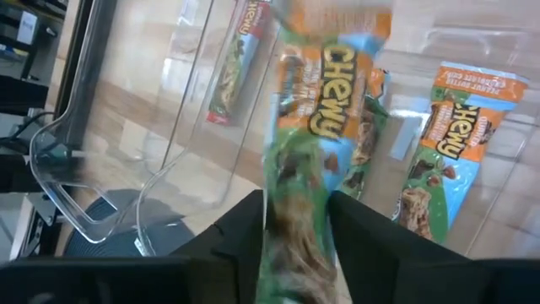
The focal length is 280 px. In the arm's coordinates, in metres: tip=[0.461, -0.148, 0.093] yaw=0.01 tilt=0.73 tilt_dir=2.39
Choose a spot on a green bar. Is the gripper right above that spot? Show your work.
Green bar: pixel (297, 221)
Spot straight below the gripper: (298, 199)
Offset right in the picture ≈ 0.006 m
Offset up in the picture ≈ -0.007 m
Picture right, in the arm's axes = (cos(yaw), sin(yaw)) = (cos(0.01), sin(0.01)) = (1.000, 0.010)
Picture up, in the arm's axes = (-sin(yaw), cos(yaw)) = (-0.010, 1.000)
Move = offset right × picture right + offset up × picture up = 0.006 × (1.000, 0.010) + (-0.007) × (-0.010, 1.000) = (0.006, -0.007) m
Target = tip + move = (0.461, -0.148) + (0.006, -0.007) = (0.467, -0.155) m
Distance to move = √(0.006² + (-0.007)²) = 0.009 m
Lined up (within 0.02 m)? 0.009 < 0.02, so yes
